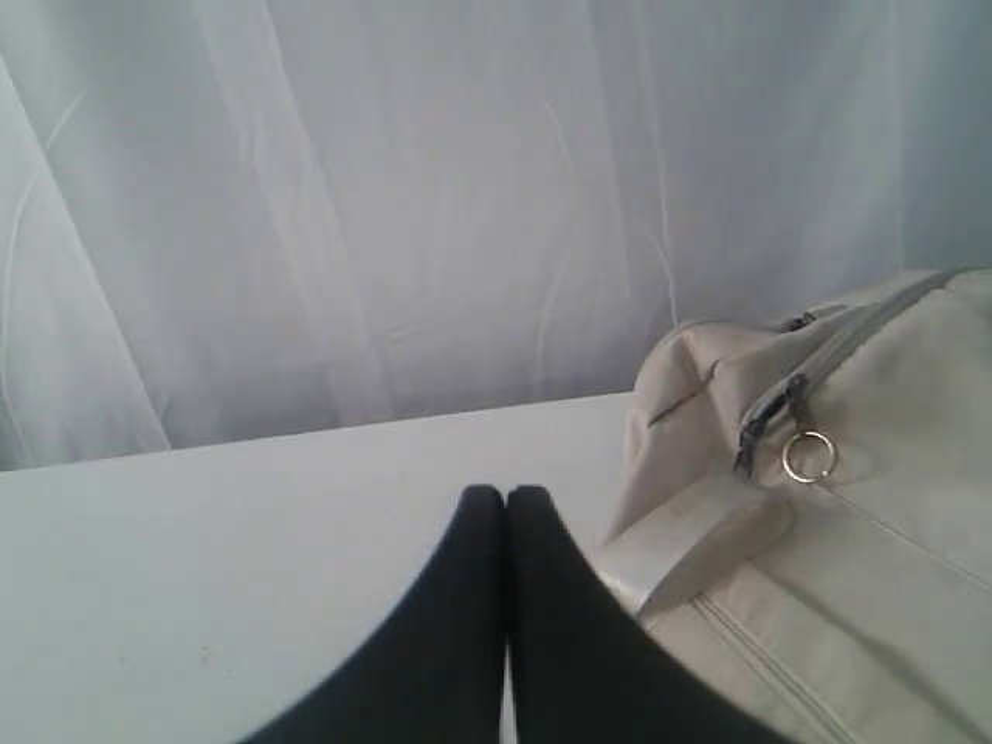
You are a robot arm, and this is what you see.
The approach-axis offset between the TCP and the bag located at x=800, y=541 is 24 centimetres.
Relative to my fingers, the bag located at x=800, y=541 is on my right.
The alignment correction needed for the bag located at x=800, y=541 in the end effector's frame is 16 centimetres to the right and 17 centimetres down.
